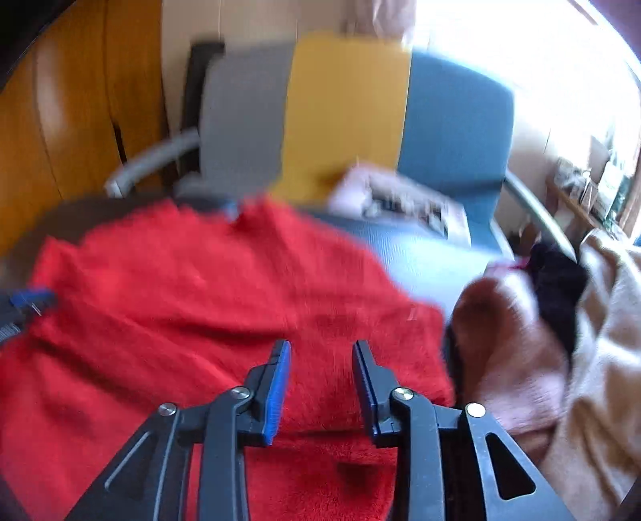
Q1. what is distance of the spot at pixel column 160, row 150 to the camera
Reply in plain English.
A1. The spot at pixel column 160, row 150 is at a depth of 67.9 cm.

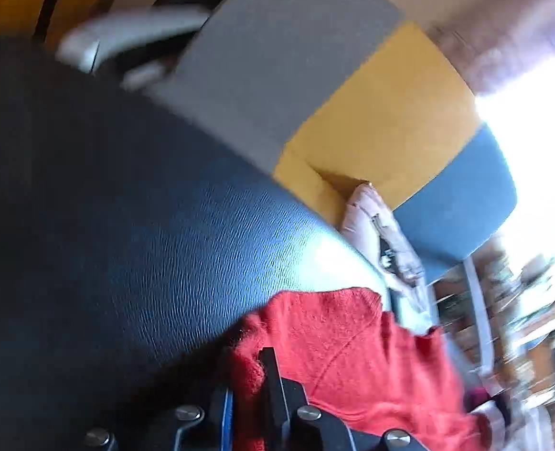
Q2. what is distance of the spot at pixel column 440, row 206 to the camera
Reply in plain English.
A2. The spot at pixel column 440, row 206 is at a depth of 81.7 cm.

